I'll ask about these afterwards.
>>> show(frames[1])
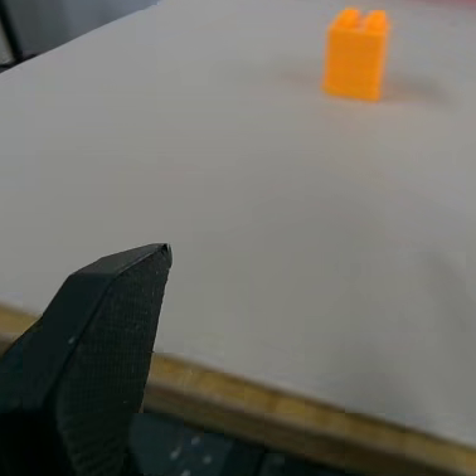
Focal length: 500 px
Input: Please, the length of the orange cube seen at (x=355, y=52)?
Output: 4.7 cm
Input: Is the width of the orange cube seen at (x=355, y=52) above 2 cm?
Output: yep
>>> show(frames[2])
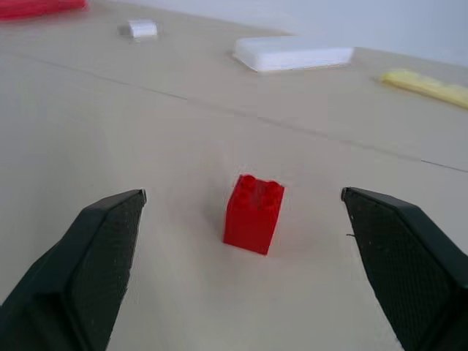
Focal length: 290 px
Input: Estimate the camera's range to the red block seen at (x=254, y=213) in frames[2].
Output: 16.2 cm
